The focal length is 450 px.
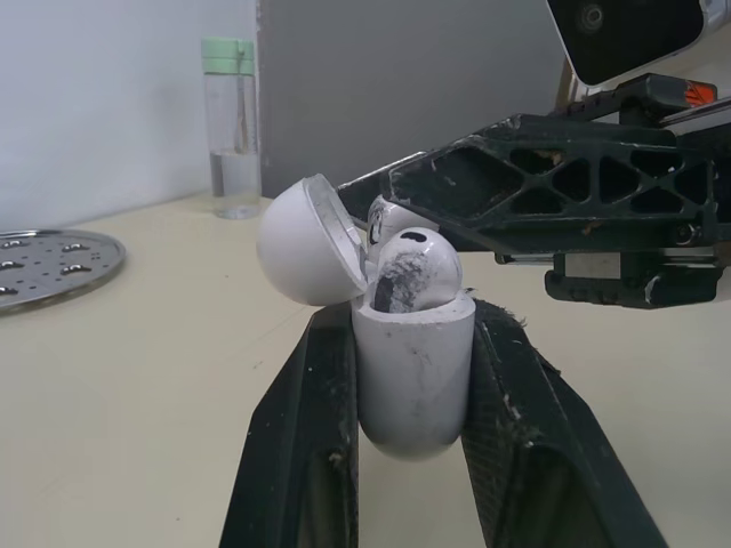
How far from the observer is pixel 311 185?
0.08 m

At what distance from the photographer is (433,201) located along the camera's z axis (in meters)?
0.08

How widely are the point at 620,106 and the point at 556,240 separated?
0.05m

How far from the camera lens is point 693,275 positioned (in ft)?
0.35

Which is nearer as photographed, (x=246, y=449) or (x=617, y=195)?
(x=246, y=449)

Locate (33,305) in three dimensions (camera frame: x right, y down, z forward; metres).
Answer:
(-0.317, 0.030, 0.421)

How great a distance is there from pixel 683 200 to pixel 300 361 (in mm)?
87

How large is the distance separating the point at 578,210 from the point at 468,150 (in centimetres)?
2.4

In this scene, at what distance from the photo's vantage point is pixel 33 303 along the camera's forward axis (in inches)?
16.63

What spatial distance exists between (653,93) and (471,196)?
2.48 inches

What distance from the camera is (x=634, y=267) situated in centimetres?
10.8

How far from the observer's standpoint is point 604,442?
2.39 inches

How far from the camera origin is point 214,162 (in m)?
0.69

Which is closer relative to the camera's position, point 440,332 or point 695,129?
point 440,332

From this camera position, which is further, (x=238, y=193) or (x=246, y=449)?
(x=238, y=193)

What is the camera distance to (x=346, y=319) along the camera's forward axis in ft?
0.26

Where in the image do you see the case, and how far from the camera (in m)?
[411,381], 0.071 m

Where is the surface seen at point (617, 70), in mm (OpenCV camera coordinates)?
(68, -55, 118)
